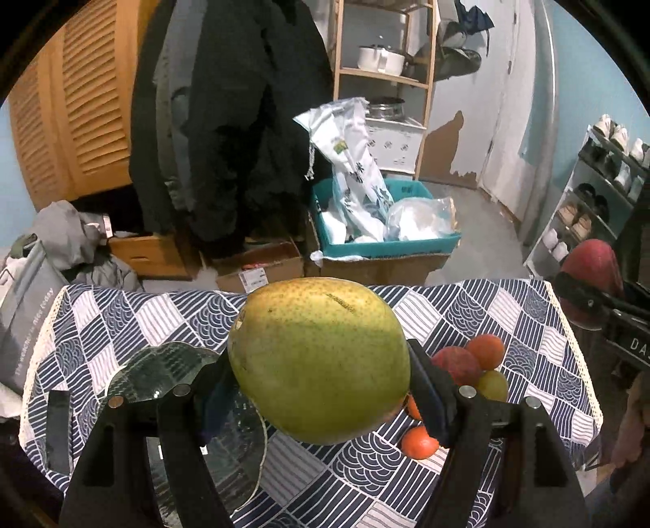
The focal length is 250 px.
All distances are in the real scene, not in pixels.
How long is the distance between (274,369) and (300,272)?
0.710m

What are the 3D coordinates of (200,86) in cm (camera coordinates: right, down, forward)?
(-24.3, -37.1, 34.3)

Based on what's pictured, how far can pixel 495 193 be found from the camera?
151.6cm

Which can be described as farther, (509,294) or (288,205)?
(288,205)

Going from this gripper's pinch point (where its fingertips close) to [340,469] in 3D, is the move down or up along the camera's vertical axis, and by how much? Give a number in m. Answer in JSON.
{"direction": "down", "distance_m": 0.188}

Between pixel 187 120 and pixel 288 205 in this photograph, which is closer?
pixel 187 120

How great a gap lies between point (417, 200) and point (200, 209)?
51.0cm

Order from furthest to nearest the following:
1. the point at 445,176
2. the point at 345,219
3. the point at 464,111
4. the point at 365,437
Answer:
1. the point at 445,176
2. the point at 464,111
3. the point at 345,219
4. the point at 365,437

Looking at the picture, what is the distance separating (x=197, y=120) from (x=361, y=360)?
520mm

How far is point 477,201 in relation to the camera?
153.4 centimetres

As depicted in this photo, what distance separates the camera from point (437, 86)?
111.4 cm

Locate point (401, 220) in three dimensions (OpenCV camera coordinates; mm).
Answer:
(193, -131, 586)

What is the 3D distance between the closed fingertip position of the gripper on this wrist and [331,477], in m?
0.209

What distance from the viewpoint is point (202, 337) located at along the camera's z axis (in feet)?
1.099

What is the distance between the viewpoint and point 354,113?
521mm

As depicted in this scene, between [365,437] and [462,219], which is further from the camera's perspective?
[462,219]

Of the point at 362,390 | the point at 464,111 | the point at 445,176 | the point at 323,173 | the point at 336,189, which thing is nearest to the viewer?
the point at 362,390

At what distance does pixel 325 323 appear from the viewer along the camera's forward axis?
7.6 centimetres

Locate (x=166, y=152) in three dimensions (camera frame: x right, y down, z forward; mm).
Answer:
(-353, -274, 432)

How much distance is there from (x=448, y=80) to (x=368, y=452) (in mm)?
1825

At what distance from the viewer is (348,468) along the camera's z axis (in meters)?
0.223

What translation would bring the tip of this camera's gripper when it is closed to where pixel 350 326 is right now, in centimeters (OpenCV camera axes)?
(0.9, -1.8, -5.4)

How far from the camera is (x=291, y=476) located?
0.209 meters

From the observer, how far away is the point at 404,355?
8.4 centimetres

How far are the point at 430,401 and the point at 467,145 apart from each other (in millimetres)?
1945

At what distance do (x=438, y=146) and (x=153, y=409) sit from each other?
187.5cm

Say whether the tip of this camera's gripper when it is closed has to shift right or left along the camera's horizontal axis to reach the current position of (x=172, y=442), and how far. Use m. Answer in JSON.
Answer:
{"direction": "left", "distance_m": 0.040}
